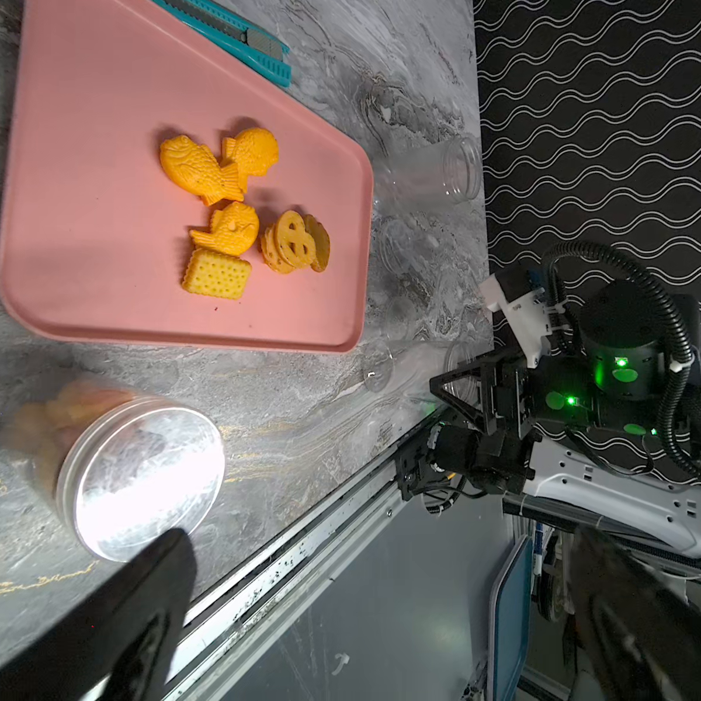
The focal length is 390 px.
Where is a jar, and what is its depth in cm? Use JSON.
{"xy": [122, 454], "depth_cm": 16.3}
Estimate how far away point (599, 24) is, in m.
0.624
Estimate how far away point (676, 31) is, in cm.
57.2
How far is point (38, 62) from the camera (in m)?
0.228
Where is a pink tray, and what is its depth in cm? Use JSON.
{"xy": [126, 81], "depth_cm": 26.3}
